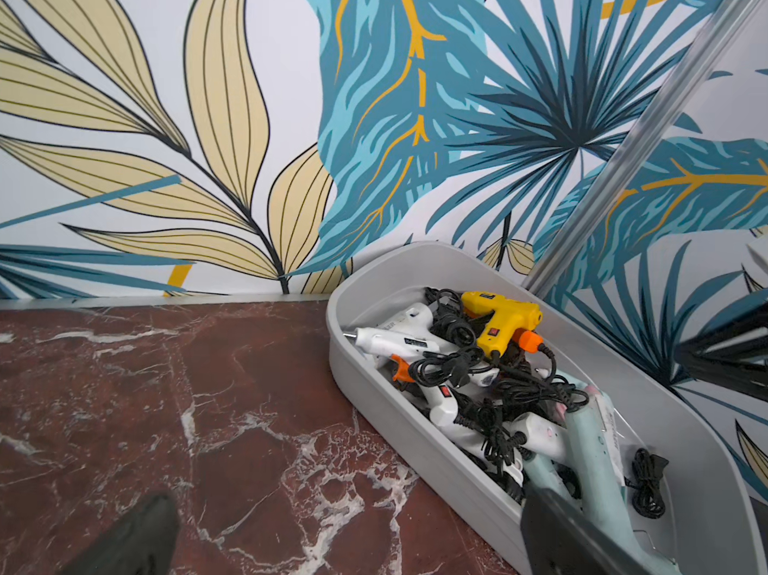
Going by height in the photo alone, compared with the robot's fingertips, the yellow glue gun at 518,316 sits higher.
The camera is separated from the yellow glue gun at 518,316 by 47.2 centimetres.
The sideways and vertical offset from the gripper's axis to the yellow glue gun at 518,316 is 21.9 centimetres to the right and 14.5 centimetres down.
